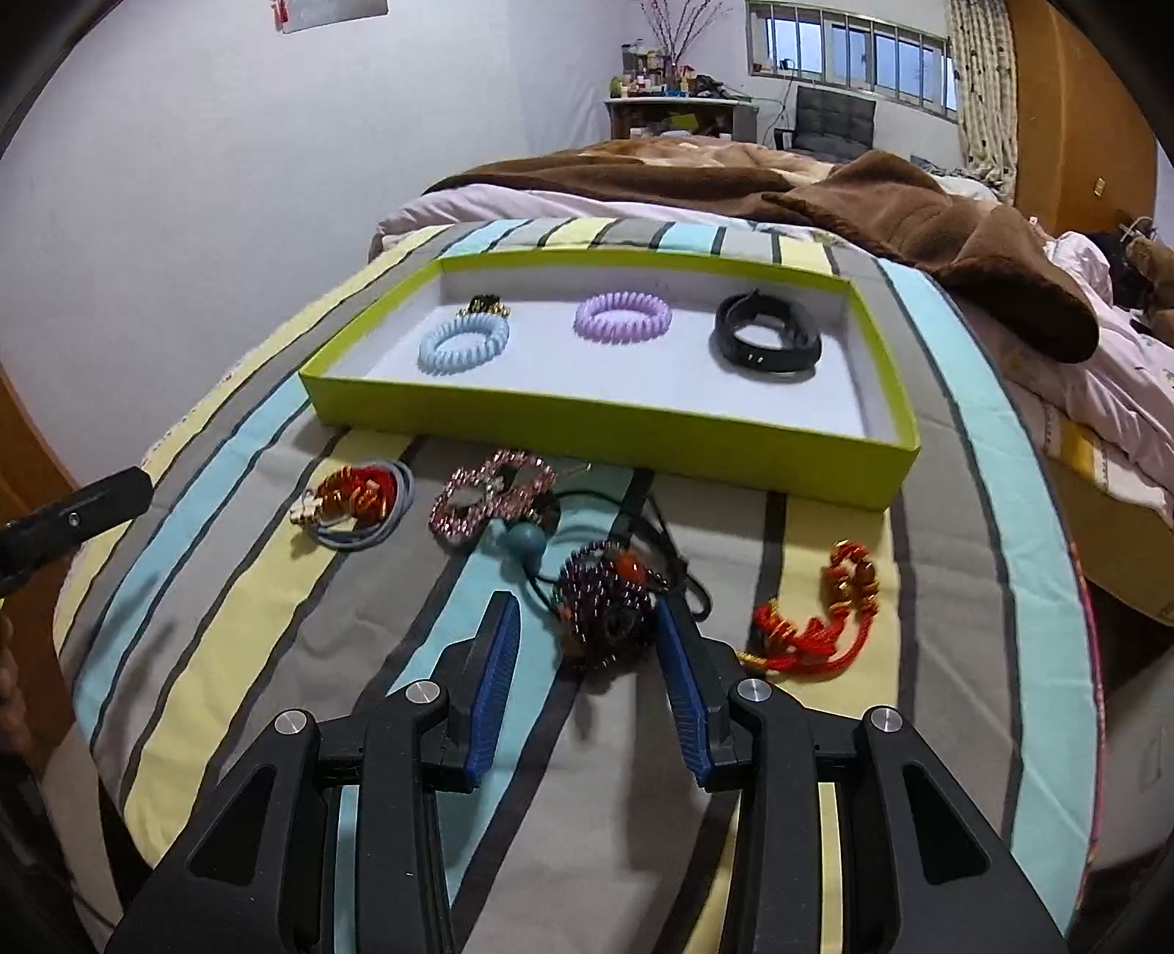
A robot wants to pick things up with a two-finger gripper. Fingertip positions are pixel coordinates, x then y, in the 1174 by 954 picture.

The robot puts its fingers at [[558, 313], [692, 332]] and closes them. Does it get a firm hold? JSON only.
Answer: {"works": true}

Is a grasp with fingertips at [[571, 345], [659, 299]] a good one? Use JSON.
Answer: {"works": false, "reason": "blocked"}

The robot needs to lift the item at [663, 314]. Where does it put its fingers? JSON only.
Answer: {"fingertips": [[556, 324], [689, 319]]}

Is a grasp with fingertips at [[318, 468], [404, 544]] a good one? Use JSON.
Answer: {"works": true}

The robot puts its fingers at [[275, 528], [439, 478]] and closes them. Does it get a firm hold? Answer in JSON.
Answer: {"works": true}

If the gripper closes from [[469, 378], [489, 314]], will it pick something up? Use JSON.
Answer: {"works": false, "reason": "blocked"}

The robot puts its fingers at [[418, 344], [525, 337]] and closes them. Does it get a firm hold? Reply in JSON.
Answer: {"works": true}

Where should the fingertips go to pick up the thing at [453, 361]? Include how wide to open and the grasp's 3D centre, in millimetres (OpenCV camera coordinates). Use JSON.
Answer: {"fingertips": [[407, 353], [527, 337]], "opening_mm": 74, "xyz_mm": [-69, -86, 245]}

